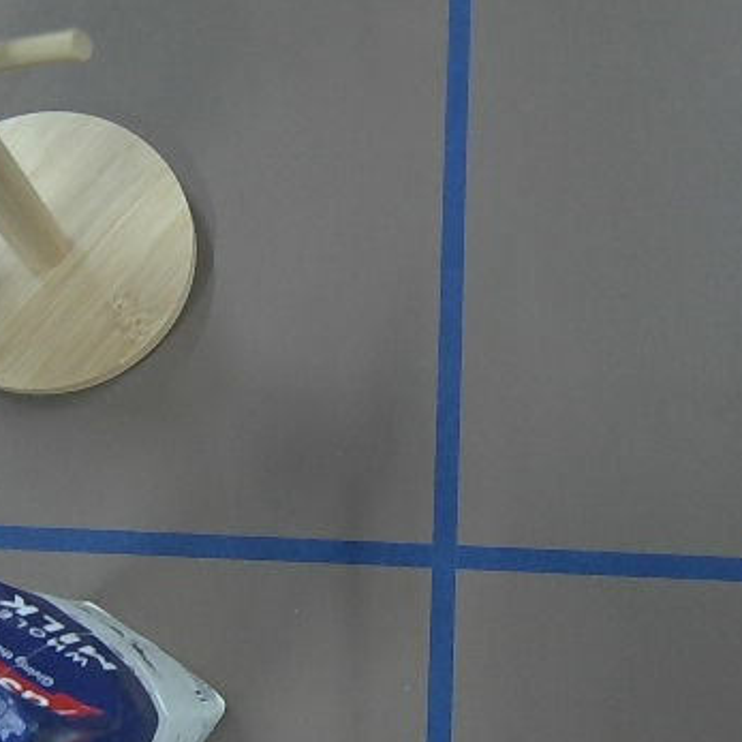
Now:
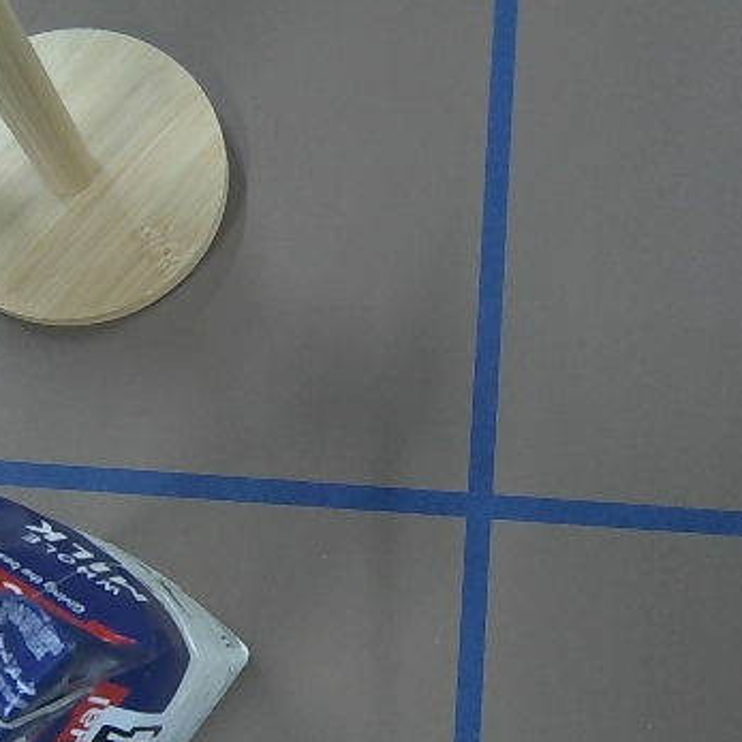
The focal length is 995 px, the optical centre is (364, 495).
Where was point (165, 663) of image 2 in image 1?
[132, 729]
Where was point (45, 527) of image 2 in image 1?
[18, 600]
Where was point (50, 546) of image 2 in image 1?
[21, 620]
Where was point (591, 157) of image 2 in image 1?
[542, 218]
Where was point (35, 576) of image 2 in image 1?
[6, 651]
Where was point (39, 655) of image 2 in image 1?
[4, 736]
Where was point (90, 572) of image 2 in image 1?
[60, 644]
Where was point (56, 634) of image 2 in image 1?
[19, 715]
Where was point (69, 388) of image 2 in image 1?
[47, 453]
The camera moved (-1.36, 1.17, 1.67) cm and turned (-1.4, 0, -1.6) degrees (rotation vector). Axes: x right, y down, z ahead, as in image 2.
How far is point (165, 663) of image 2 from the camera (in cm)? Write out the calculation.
Same point in image 1: (132, 729)
Lens distortion: small
Without the rotation = (132, 729) rotated by (1.4, 0, 1.6) degrees = (127, 697)
Shift in x = 127 - 165 = -38 px
Pixels from centre = 127 - 364 = -237 px
Depth = (focal length × move right - pixels from centre × move ahead) / shift = (995 × (-1.36) - (-237) × 1.67) / (-38) = (-1353.2 - (-395.79)) / (-38) = -957.41 / (-38) = 25.2 cm
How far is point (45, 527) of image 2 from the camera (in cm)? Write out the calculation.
Same point in image 1: (18, 600)
Lens distortion: small
Without the rotation = (18, 600) rotated by (1.4, 0, 1.6) degrees = (16, 566)
Shift in y = 566 - 527 = 39 px
Pixels from centre = 566 - 495 = 71 px
Depth = (focal length × move down - pixels from centre × move ahead) / shift = (995 × 1.17 - 71 × 1.67) / 39 = (1164.15 - 118.57) / 39 = 1045.58 / 39 = 26.8 cm
